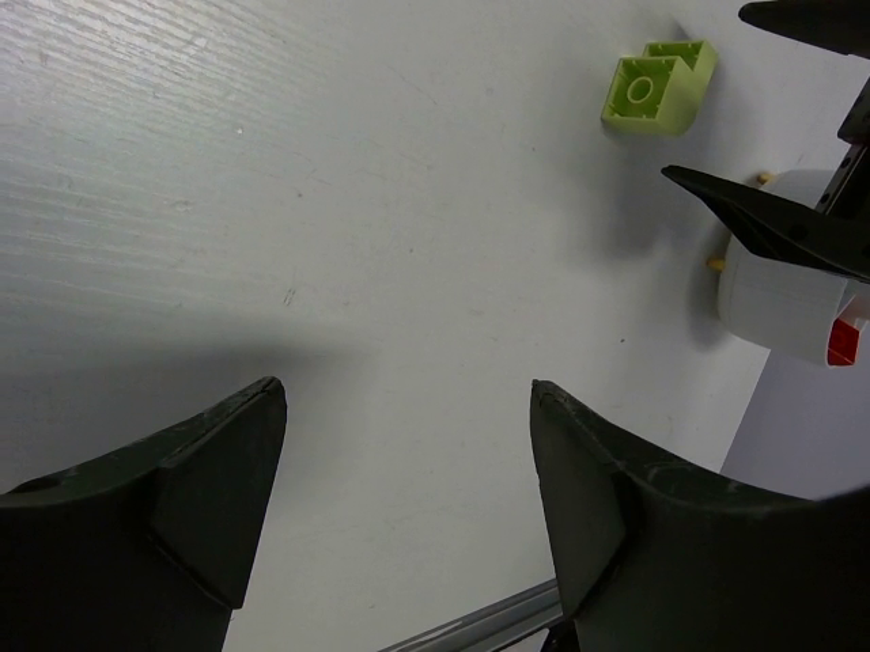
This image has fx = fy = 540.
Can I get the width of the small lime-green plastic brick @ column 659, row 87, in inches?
1.8 in.

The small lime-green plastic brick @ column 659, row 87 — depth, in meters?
0.263 m.

